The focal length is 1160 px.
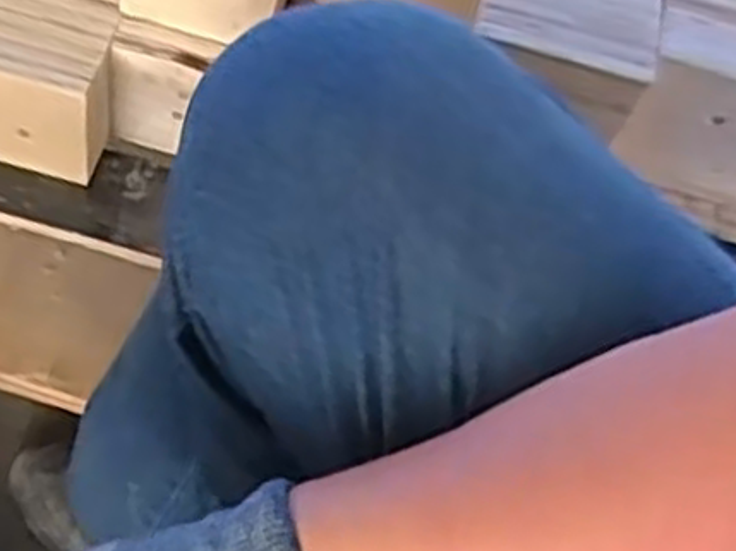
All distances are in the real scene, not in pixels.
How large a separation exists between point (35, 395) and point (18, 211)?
0.12m

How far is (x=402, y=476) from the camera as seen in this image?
408 mm

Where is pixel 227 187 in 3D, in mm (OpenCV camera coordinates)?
(-58, -36, 472)

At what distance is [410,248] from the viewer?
1.451ft

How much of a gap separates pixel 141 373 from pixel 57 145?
15.7 centimetres

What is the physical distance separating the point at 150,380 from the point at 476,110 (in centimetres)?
27.1

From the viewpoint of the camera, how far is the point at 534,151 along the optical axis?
0.46 meters

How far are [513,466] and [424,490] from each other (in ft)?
0.10

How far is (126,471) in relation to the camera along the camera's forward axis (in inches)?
27.08

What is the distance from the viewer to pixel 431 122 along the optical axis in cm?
45.4

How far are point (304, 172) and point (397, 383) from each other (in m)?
0.09

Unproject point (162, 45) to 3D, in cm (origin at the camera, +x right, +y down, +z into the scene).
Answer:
(-12.2, -13.5, 68.2)

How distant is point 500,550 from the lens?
1.266 ft

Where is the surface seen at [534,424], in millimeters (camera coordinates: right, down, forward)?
(55, 50, 395)

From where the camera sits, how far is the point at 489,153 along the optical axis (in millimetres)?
457

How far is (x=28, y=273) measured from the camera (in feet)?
2.50

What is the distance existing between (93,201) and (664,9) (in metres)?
0.35

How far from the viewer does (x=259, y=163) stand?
18.10 inches
